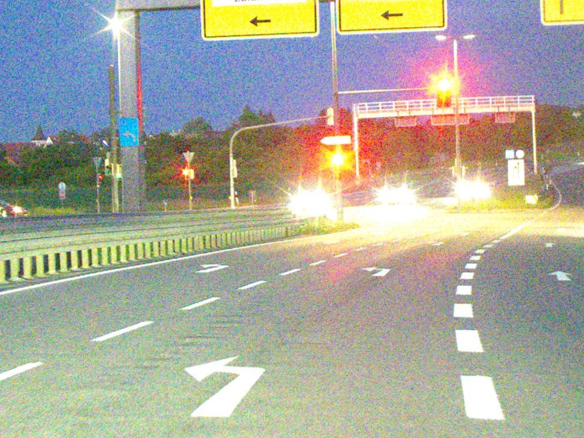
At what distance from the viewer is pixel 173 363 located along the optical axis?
18097mm

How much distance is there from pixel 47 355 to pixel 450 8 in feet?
101

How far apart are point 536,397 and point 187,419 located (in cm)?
367

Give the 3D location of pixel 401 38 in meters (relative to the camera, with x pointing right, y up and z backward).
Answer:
(2.75, 4.52, -48.34)

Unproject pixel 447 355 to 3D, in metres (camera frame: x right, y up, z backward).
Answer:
(1.62, -1.42, -19.99)

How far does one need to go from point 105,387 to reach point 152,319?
9.32 m

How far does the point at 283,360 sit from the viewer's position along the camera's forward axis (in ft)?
60.8

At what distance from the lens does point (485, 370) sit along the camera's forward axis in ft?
59.6

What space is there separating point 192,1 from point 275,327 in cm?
2642

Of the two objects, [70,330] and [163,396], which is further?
[70,330]

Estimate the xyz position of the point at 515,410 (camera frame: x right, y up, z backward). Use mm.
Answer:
(1708, -1456, -14711)

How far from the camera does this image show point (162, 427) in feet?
42.5

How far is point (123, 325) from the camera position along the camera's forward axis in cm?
2376

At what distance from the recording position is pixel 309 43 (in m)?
48.7

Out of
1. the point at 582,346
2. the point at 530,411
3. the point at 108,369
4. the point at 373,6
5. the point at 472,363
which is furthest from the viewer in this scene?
the point at 373,6

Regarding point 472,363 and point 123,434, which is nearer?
point 123,434

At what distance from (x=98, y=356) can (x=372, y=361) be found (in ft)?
8.89

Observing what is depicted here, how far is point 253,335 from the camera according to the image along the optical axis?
2214 cm

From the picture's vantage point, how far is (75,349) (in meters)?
19.7

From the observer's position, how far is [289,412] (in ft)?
46.4

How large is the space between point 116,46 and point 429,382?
108ft

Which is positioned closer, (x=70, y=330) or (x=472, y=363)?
(x=472, y=363)

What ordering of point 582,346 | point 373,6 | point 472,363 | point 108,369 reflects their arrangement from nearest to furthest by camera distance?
point 108,369 < point 472,363 < point 582,346 < point 373,6
